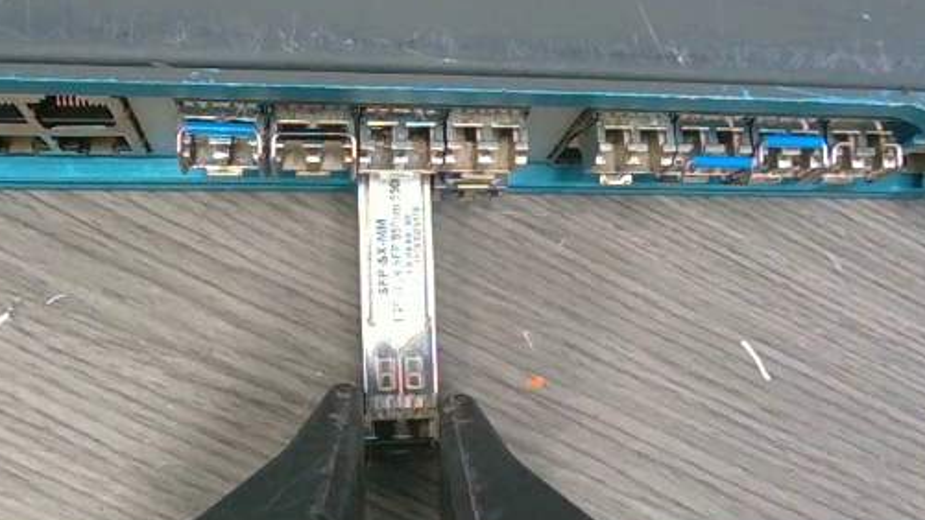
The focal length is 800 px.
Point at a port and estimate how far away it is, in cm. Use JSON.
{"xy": [311, 130], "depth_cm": 12.7}
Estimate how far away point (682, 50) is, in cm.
12.6
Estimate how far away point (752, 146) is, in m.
0.138
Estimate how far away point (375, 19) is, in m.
0.119
